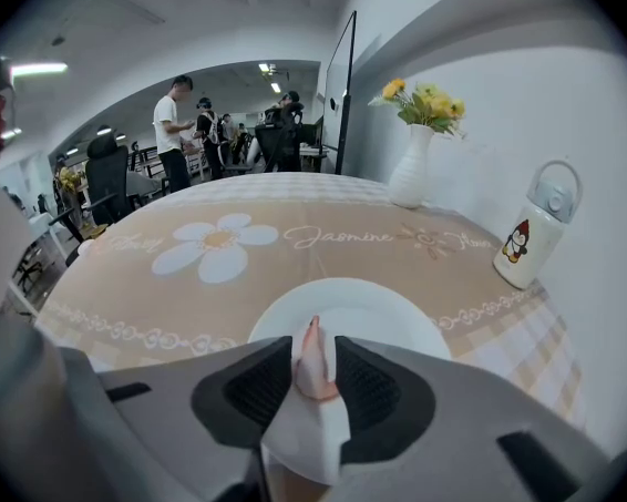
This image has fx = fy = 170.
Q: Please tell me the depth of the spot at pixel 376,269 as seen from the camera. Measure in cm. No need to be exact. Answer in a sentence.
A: The spot at pixel 376,269 has a depth from the camera of 20 centimetres.
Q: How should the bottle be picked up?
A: By its top handle or around its body.
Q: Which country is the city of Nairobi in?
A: Nairobi is in Kenya.
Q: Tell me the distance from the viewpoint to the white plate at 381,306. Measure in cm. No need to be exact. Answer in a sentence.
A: The distance from the camera to the white plate at 381,306 comes out to 15 centimetres.
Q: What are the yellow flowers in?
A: A white vase.
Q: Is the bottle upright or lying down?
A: The bottle is standing upright.
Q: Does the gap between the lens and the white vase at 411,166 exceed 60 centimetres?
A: no
